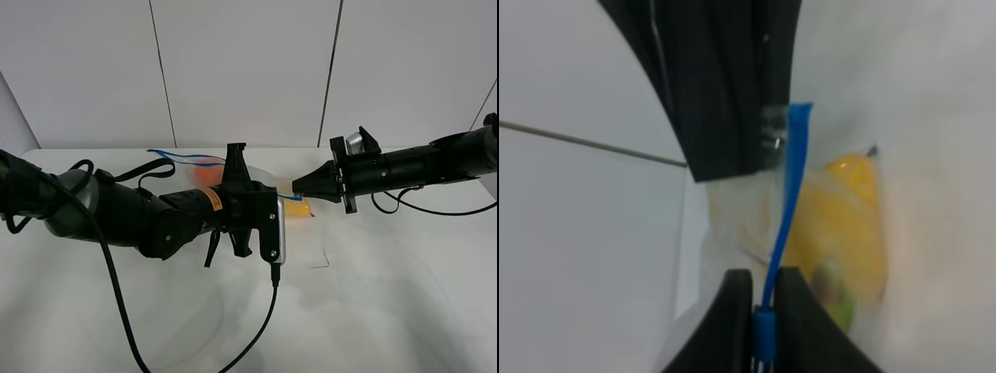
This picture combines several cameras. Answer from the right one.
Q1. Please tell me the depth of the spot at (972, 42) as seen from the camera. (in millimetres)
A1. 291 mm

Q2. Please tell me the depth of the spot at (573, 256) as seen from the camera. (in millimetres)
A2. 490 mm

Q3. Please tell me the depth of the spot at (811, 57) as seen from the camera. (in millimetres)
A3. 440 mm

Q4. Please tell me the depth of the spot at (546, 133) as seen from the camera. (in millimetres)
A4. 491 mm

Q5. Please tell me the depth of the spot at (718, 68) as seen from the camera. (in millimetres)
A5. 134 mm

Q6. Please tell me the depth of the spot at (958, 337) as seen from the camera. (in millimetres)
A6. 256 mm

